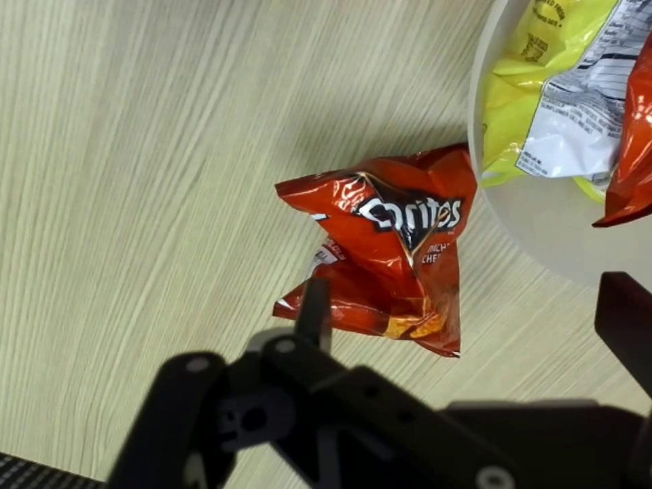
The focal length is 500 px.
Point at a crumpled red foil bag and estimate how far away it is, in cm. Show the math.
Position in the image: (401, 255)
Edges: (361, 333), (378, 158)
Size in the image = sqrt((378 - 361)^2 + (333 - 158)^2) = 176 px
Physical size: about 10.0 cm
Depth = focal length * physical size / size in the image = 500 * 10.0 / 176 = 28.4 cm
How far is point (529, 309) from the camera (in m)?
0.379
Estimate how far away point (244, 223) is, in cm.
35.3
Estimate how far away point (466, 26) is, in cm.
27.3
